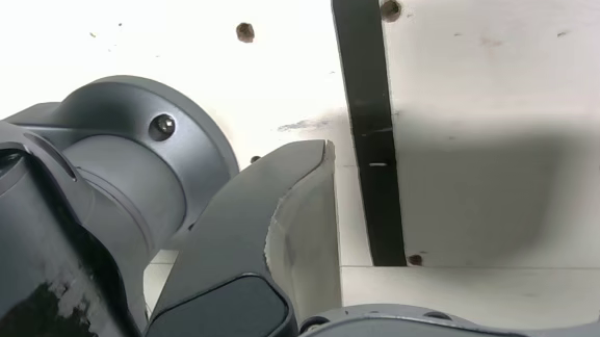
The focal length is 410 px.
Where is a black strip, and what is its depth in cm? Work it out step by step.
Position in the image: (369, 129)
Endpoints: (351, 130), (392, 125)
Span in pixels = √((392 − 351)² + (130 − 125)²) = 41 px
Real span ≈ 2.0 cm
Distance = focal length × real span / span in pixels = 410 × 2.0 / 41 = 20.0 cm
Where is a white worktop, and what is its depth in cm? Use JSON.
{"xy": [520, 69], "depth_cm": 16.8}
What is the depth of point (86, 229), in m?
0.149
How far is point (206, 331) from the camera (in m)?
0.066
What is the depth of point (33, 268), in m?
0.127
